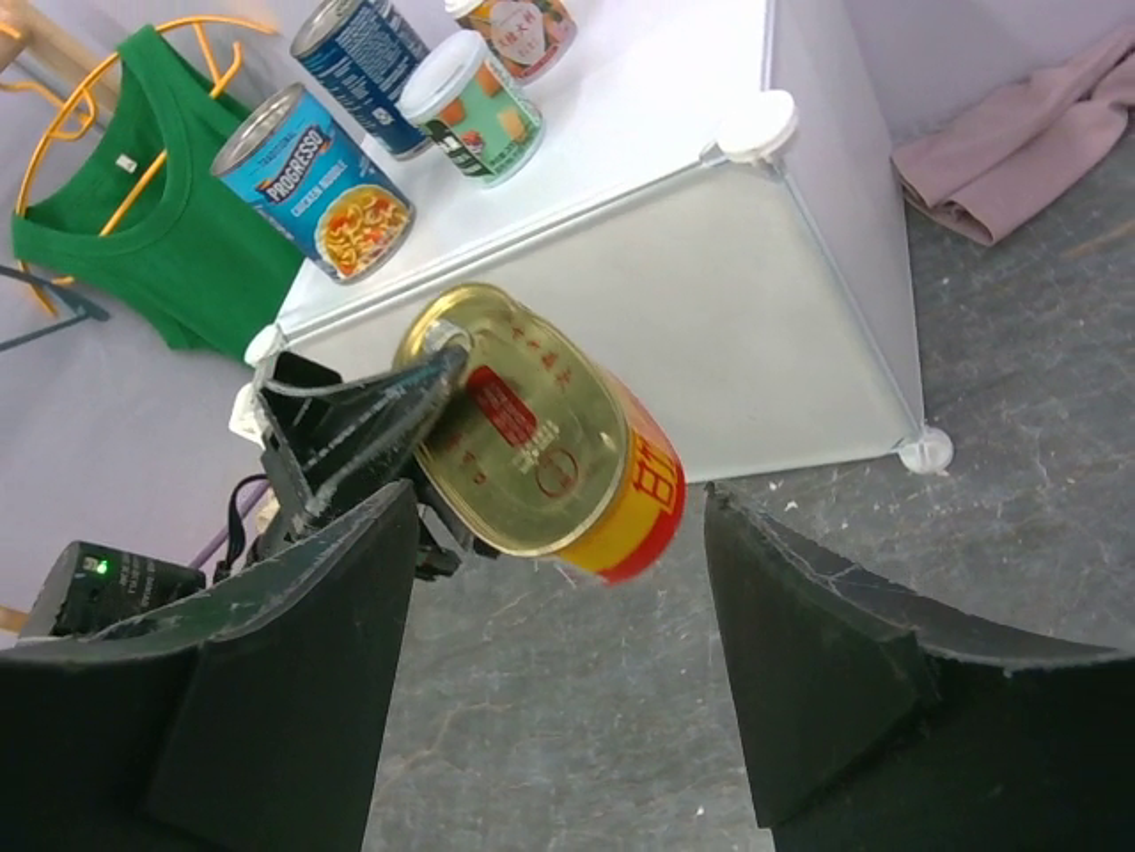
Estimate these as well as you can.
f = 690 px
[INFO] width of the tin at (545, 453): 70 millimetres
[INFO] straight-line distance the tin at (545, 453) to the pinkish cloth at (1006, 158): 544 millimetres
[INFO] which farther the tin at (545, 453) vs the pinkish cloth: The pinkish cloth
